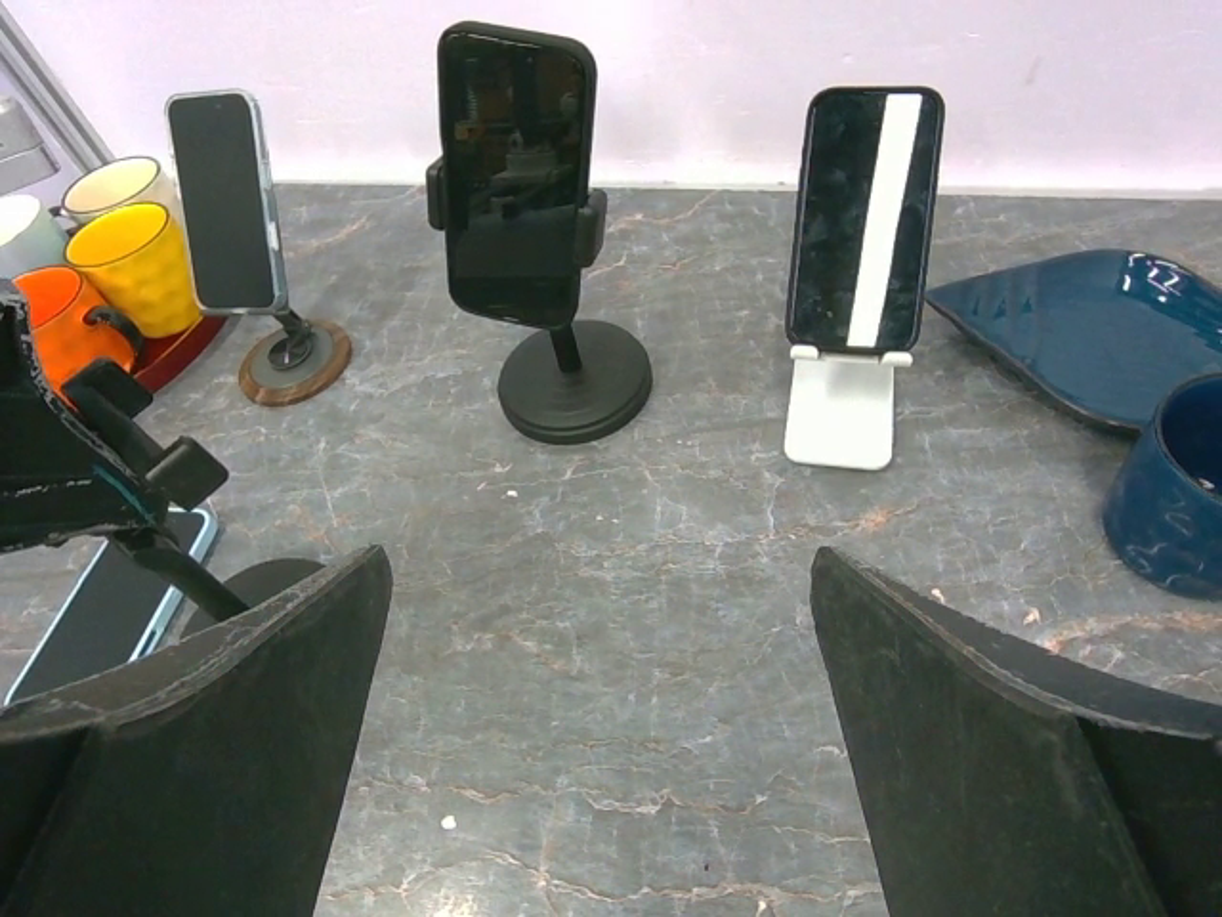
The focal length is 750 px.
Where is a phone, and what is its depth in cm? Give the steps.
Position in the image: (867, 190)
Endpoints: (850, 351), (878, 89)
Apparent size = √((878 − 850)² + (351 − 89)²) = 263 px
Real size ≈ 14.7 cm
Distance = focal length × real size / apparent size = 750 × 14.7 / 263 = 41.9 cm
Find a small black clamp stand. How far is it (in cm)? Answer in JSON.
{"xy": [575, 383], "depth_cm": 52.7}
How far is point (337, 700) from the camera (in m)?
0.12
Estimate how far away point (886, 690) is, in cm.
10.9
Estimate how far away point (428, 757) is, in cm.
39.9
